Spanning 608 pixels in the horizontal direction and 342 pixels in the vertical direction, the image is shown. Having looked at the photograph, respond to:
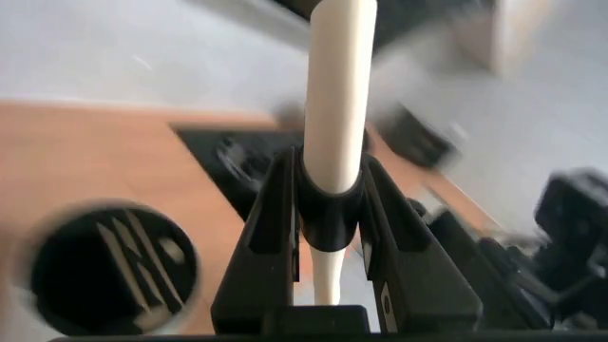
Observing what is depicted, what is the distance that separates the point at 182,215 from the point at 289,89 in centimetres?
78.0

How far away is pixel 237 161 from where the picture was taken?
2.939ft

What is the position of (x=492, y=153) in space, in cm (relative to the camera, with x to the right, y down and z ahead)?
(91.0, -9.9, 146.1)

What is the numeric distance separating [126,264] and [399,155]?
1406 mm

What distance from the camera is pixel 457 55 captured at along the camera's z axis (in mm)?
1469

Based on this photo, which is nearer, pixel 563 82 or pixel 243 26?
pixel 243 26

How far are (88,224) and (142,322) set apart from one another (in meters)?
0.107

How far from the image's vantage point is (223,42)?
893 mm

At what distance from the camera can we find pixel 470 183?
1.463 meters

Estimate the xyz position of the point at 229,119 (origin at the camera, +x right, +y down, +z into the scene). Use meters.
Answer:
(-0.251, -0.190, 1.071)

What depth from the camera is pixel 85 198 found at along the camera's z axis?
20.57 inches

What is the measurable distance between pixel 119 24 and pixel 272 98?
63.3 centimetres

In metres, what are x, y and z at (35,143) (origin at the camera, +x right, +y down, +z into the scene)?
(-0.471, -0.053, 0.541)

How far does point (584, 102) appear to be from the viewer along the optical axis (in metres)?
1.303

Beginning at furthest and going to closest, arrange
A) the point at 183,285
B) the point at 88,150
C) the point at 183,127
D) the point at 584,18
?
1. the point at 584,18
2. the point at 183,127
3. the point at 88,150
4. the point at 183,285

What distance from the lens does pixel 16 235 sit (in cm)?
41.9

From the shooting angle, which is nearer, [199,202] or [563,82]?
[199,202]

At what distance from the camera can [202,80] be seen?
94.8 centimetres

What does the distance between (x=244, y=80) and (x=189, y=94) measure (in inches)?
8.29

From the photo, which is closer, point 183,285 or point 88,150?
point 183,285

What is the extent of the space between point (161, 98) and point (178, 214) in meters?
0.431

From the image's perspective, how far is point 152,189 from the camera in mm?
629

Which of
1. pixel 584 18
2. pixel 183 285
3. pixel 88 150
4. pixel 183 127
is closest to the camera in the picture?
pixel 183 285
